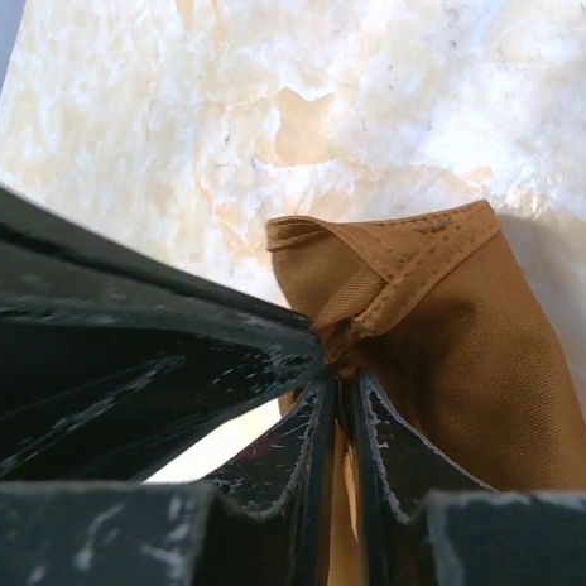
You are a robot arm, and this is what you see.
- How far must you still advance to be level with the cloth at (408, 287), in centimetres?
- around 0.7 cm
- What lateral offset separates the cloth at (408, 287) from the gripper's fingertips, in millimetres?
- right: 16 mm
